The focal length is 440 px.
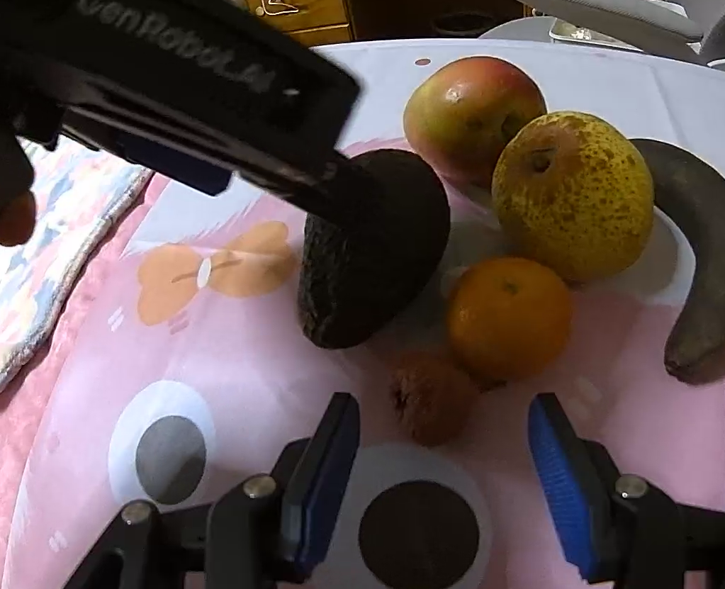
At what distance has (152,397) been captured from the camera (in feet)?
0.629

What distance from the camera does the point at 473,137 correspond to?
17.4 centimetres

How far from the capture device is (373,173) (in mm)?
154

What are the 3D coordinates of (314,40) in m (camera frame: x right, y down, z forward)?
(-0.180, -0.777, 1.173)

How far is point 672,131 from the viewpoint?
209 mm

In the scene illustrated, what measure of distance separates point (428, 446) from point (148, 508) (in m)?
0.103

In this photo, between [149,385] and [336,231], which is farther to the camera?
[149,385]

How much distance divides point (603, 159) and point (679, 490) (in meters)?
0.124

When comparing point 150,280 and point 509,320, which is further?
point 150,280

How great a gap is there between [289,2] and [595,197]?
4.238 feet

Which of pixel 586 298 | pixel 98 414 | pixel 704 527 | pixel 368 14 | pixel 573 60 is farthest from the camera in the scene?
pixel 368 14

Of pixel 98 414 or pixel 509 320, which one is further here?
pixel 98 414

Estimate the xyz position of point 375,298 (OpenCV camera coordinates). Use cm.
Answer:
(0.5, 0.1, 15.1)

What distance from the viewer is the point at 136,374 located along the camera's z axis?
20.3 centimetres

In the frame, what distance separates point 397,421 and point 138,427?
0.128 metres

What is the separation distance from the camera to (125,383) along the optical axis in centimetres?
20.1

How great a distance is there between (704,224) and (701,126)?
12.9cm

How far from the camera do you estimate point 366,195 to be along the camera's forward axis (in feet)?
0.392

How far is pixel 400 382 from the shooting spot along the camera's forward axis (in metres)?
0.139

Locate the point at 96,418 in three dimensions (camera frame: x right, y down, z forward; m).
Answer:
(-0.145, 0.064, 0.194)

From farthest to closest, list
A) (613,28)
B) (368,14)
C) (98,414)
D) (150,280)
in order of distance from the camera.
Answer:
(368,14)
(613,28)
(150,280)
(98,414)

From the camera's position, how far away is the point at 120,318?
229 mm

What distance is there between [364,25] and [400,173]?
4.086ft
